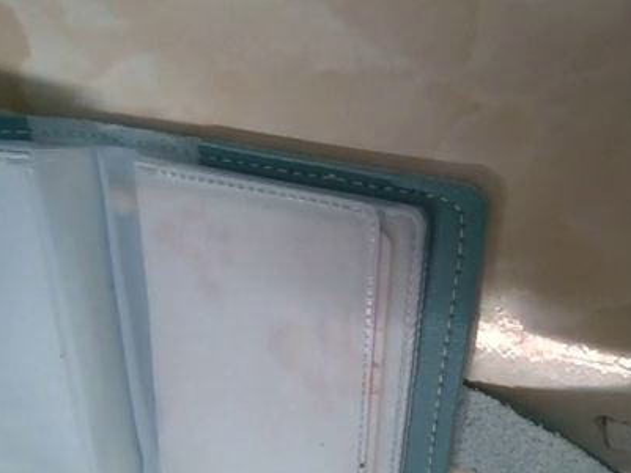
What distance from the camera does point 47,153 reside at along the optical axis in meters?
0.129

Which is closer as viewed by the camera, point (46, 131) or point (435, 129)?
point (435, 129)

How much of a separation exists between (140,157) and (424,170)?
57mm

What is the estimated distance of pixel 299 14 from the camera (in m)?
0.110

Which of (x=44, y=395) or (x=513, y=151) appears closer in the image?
(x=513, y=151)

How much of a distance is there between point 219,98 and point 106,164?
2.8cm

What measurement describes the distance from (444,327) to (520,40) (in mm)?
51

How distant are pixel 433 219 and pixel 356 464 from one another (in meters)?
0.057

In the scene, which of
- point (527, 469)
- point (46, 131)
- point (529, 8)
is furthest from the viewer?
point (46, 131)

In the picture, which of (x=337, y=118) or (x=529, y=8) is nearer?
(x=529, y=8)

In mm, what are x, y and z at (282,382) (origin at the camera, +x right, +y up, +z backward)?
(-7, -31, -129)

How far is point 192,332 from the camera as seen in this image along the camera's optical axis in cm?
13.5

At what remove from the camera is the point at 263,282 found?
123 mm

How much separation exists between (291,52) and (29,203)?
0.064 meters

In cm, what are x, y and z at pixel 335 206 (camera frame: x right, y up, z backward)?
(0.4, 0.5, -11.0)

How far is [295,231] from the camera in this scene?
116 millimetres

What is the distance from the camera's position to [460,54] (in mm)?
100

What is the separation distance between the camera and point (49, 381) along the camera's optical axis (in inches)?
5.96

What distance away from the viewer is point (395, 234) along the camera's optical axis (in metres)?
0.108

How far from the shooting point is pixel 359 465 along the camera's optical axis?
128mm

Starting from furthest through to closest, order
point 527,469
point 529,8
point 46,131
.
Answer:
point 46,131 > point 527,469 > point 529,8

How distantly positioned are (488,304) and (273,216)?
43 mm

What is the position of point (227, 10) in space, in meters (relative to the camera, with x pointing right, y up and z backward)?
(-0.016, 0.041, -0.116)
